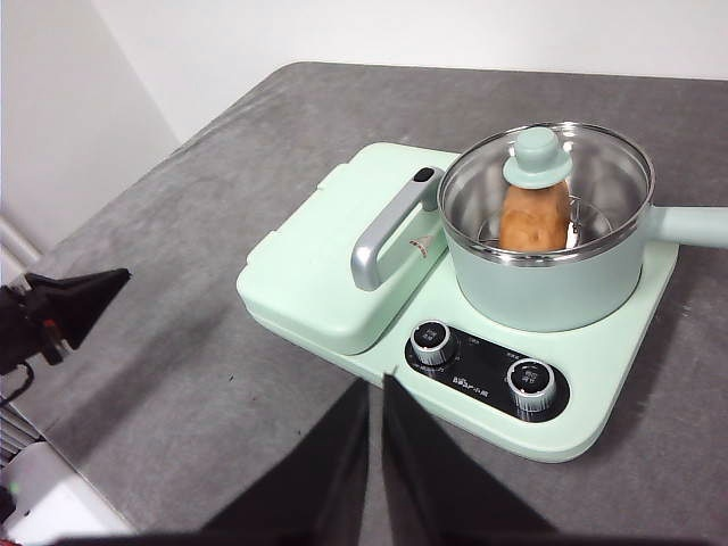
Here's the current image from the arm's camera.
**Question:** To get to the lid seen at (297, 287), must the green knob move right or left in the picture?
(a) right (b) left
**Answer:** (b) left

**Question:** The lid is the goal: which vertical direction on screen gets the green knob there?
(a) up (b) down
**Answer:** (b) down

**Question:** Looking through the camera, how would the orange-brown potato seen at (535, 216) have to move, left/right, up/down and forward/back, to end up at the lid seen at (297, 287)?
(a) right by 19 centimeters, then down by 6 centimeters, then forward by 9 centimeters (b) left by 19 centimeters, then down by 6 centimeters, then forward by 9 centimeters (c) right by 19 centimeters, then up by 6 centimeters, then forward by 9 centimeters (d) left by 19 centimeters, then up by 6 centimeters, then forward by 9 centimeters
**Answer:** (b) left by 19 centimeters, then down by 6 centimeters, then forward by 9 centimeters

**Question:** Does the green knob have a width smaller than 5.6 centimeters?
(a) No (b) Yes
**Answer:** (b) Yes

